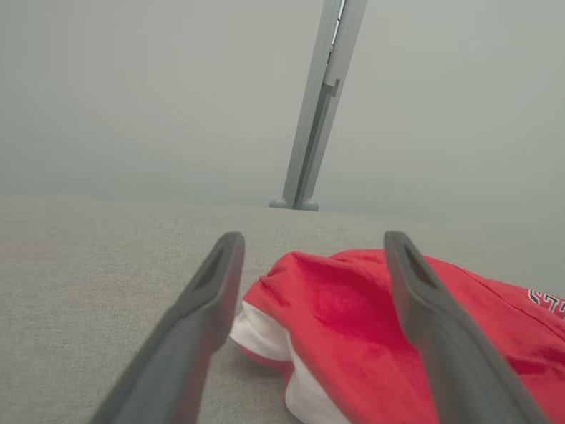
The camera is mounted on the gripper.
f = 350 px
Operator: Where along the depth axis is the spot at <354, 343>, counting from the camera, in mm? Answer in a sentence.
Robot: Relative to the camera, the spot at <354, 343> sits at a depth of 204 millimeters.
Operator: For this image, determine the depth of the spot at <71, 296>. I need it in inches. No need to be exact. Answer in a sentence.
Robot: The spot at <71, 296> has a depth from the camera of 10 inches.
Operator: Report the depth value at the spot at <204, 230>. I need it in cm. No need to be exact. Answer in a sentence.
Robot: From where the picture was taken, the spot at <204, 230> is about 37 centimeters away.
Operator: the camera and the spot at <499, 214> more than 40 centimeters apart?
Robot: yes
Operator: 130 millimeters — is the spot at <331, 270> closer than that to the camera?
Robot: no
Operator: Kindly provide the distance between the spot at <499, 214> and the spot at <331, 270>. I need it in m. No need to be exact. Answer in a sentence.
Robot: Taking depth into account, the spot at <499, 214> and the spot at <331, 270> are 0.89 meters apart.
